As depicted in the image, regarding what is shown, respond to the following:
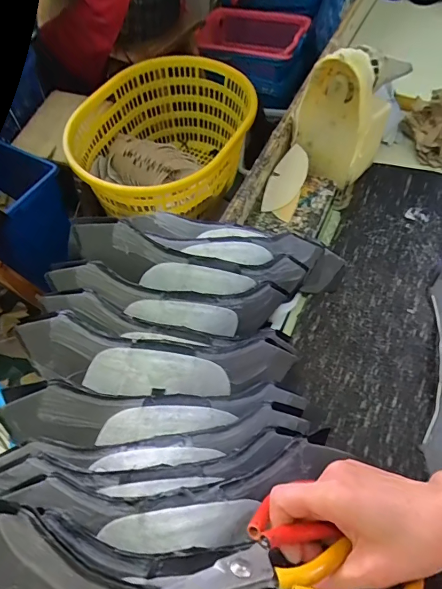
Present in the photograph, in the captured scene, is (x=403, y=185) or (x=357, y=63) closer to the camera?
(x=357, y=63)

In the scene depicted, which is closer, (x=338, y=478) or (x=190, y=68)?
(x=338, y=478)

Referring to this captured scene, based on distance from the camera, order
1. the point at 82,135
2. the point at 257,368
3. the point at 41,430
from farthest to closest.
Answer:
the point at 82,135, the point at 257,368, the point at 41,430

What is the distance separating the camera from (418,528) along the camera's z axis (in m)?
0.242

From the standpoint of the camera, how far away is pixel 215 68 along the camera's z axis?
1.136 m

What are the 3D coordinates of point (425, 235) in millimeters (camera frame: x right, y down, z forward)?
(321, -93, 633)

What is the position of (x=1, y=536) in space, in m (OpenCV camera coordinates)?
(-0.148, 0.164, 0.271)

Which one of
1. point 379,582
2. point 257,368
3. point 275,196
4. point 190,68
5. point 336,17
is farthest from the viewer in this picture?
point 336,17

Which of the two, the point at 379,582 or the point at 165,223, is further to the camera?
the point at 165,223

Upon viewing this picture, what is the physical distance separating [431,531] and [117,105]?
4.069 feet

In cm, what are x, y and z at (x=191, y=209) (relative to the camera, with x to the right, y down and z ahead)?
(-8.0, -23.2, 110.2)

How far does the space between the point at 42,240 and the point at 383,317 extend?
0.886m

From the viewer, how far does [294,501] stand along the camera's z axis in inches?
10.34

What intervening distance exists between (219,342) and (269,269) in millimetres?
131

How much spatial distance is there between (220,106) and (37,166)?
565 mm

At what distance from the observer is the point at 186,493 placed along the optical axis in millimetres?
300

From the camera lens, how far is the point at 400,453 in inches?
18.33

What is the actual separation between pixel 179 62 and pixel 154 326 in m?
1.008

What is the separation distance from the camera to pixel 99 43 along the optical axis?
1223 mm

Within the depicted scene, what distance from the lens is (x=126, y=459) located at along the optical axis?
34.1cm

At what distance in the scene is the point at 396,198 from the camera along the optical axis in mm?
675

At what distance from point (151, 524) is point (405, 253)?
0.522 metres

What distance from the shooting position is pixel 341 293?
0.580 metres
